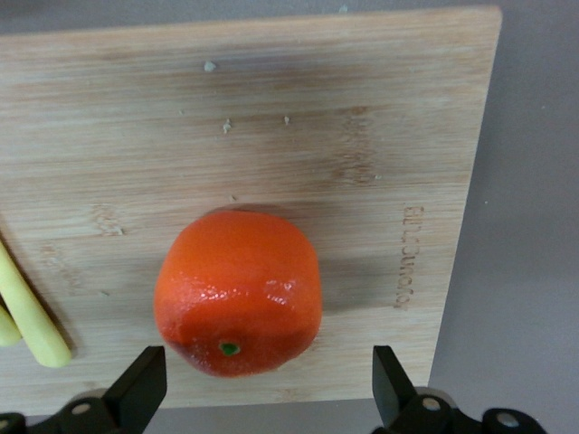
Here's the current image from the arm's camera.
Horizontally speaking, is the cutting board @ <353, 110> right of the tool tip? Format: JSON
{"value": true}
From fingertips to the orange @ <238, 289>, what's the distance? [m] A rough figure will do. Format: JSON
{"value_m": 0.05}
